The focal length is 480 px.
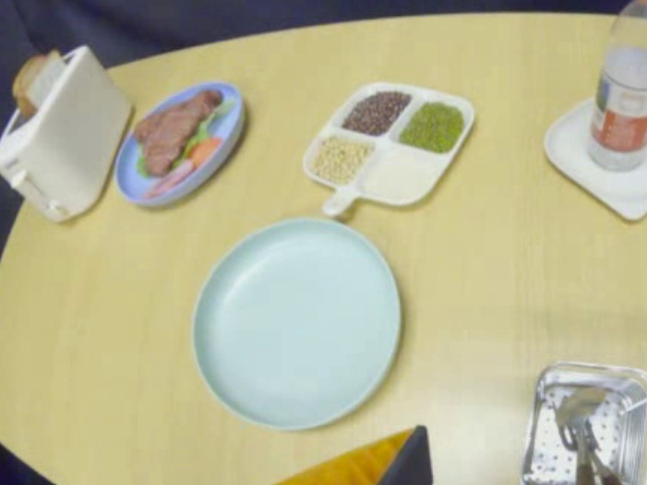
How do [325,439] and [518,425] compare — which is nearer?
[518,425]

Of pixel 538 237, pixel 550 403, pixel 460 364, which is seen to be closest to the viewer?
pixel 550 403

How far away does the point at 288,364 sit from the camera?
421 mm

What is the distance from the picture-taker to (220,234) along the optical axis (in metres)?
0.537

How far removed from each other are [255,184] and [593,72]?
17.14 inches

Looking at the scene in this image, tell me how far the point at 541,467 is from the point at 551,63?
20.66 inches

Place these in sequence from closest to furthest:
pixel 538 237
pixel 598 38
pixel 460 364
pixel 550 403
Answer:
pixel 550 403
pixel 460 364
pixel 538 237
pixel 598 38

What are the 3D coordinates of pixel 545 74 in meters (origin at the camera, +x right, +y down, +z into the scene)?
(0.253, -0.241, 0.512)

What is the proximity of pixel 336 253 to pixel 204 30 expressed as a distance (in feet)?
2.259

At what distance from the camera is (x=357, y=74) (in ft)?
2.037

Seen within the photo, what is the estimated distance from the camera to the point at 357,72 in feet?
2.042

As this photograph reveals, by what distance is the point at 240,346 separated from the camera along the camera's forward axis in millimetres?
448

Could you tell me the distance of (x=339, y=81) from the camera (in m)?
0.623

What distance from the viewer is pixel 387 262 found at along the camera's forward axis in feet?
1.454

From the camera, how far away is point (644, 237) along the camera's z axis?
1.191 ft

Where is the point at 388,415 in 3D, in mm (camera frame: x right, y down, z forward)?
(41, 156, 366)

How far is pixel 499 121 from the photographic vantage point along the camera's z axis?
49.3 cm

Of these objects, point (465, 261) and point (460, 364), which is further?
point (465, 261)

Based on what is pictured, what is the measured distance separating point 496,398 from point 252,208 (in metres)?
0.340

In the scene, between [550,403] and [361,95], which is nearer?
[550,403]

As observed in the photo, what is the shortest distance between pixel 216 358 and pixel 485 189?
0.325 meters

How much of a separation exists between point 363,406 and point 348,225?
0.652 ft

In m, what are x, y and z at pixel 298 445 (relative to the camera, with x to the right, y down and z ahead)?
(-0.039, 0.189, 0.380)
